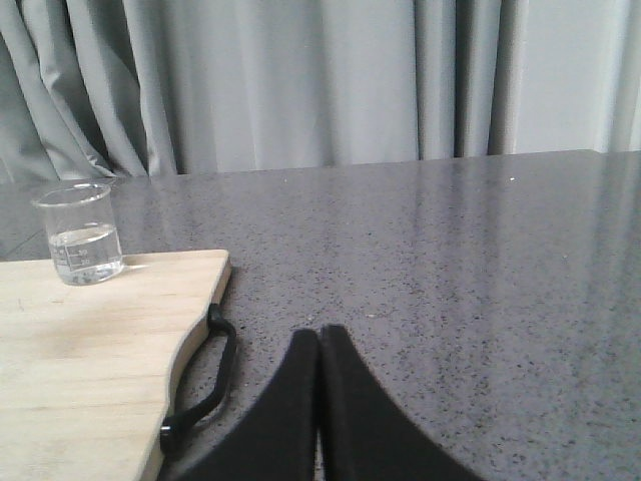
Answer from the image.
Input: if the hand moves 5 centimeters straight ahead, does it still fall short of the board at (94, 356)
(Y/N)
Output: Y
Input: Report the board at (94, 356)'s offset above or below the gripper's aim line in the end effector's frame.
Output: 8.5 centimeters down
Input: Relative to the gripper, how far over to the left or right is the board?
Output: 12.2 centimeters to the left
